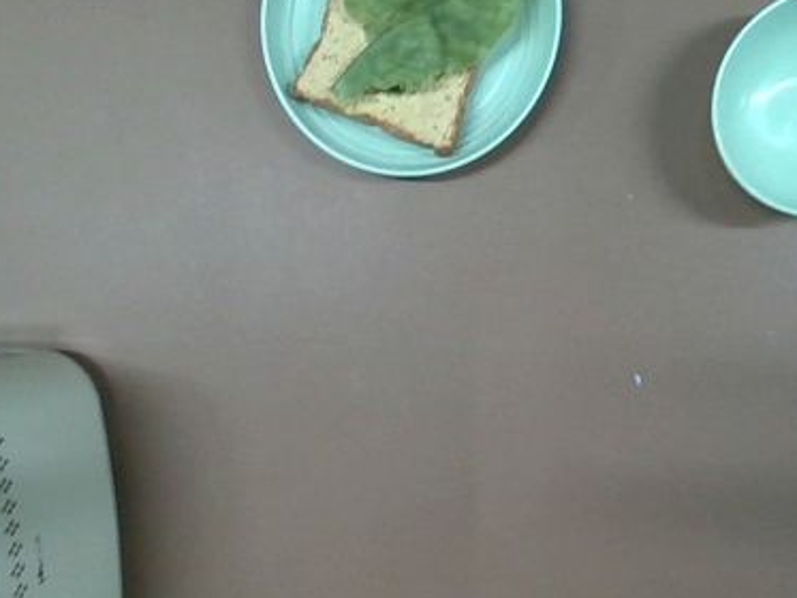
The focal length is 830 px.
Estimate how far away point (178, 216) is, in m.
0.60
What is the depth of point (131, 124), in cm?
59.3
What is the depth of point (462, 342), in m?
0.59
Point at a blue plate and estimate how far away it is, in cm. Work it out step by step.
Location: (513, 77)
Edge pixels: (261, 32), (560, 32)
Apparent size = 560 − 261 = 299 px
Real size ≈ 19.9 cm
Distance = focal length × real size / apparent size = 830 × 19.9 / 299 = 55.2 cm
